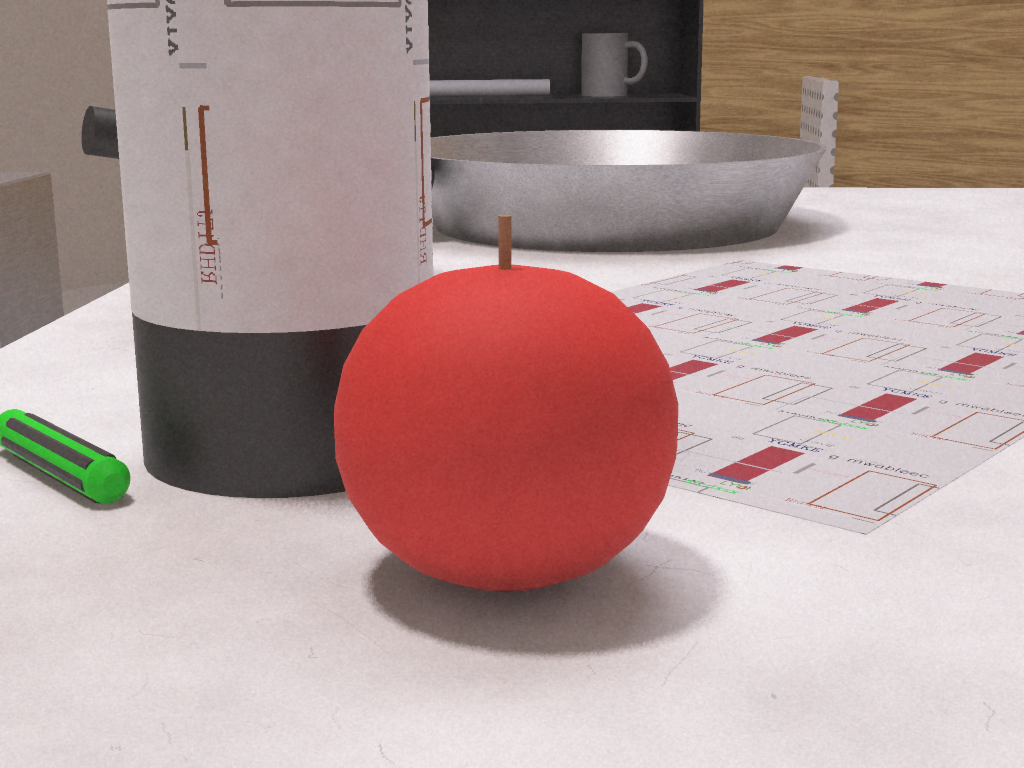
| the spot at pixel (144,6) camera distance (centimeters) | 29.6 |
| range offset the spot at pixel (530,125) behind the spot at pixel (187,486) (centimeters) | 185.6 |
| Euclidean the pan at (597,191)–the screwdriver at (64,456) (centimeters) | 37.4 |
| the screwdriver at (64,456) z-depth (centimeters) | 31.9 |
